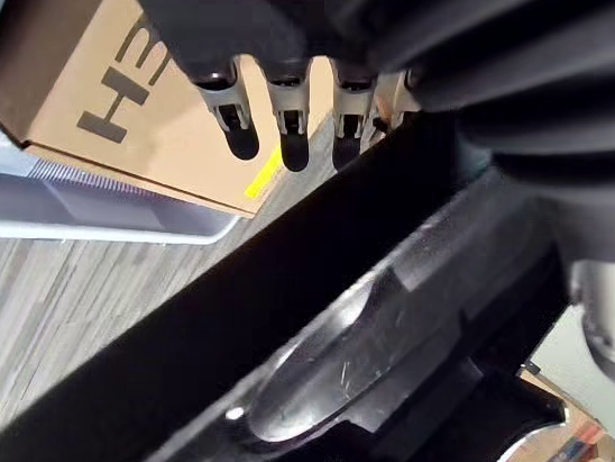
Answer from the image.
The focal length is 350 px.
Question: Which one is closer up, point [297, 244] or point [525, 59]?
Answer: point [525, 59]

Question: Quick check: how far is point [558, 48] from point [557, 129] in millimeters?
Answer: 18

Question: Which one is more distant from the lens: point [163, 57] or point [558, 48]?
Answer: point [163, 57]

Question: What's the range from the camera to point [116, 105] in millimeters?
Answer: 262

Question: What's the camera depth reading for point [557, 129] in millimeters?
Answer: 72

Question: Give me the depth of point [419, 446]. Measure in millimeters.
Answer: 184

Question: Please determine how far apart point [525, 59] and point [116, 105] are. Measure in millimeters.
Answer: 271

